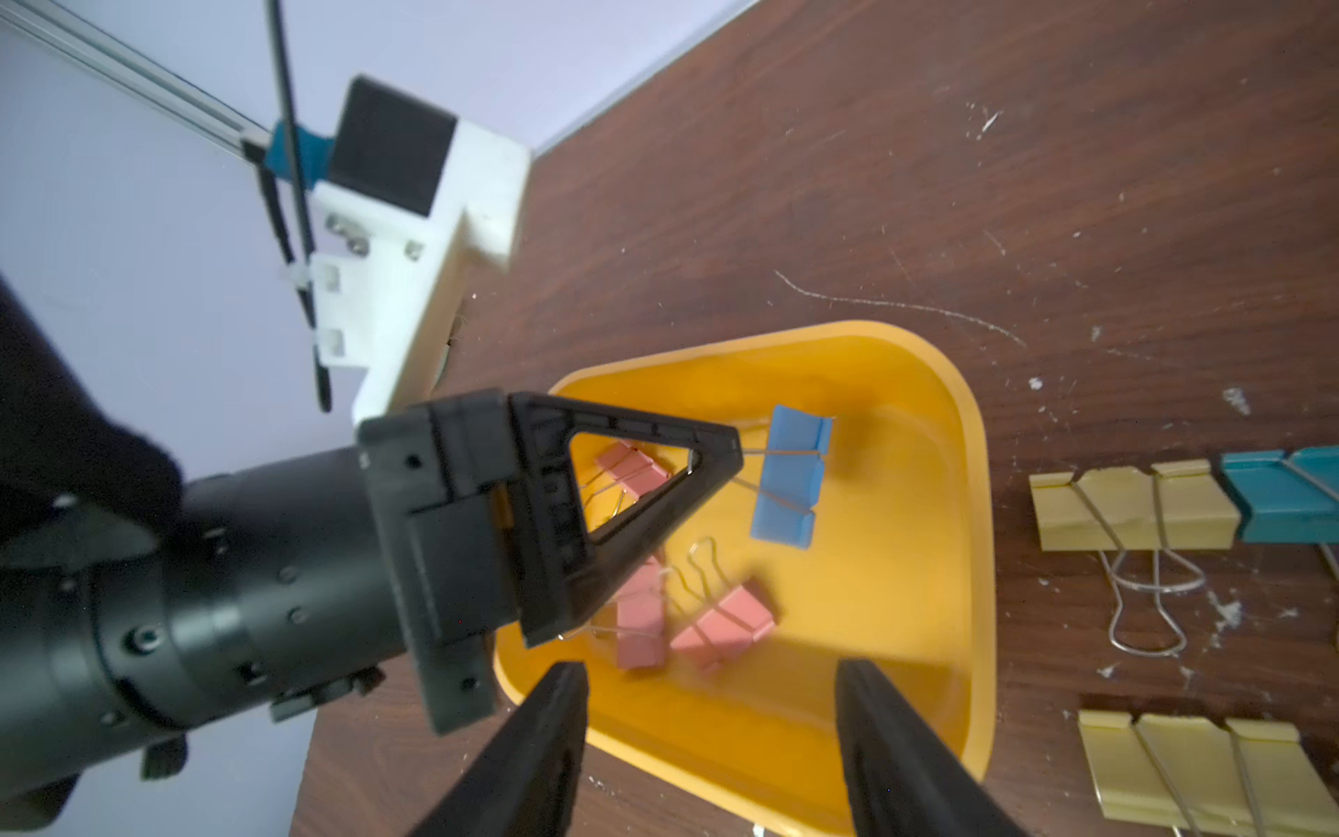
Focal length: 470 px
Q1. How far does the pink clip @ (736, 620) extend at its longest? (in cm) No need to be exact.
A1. around 5 centimetres

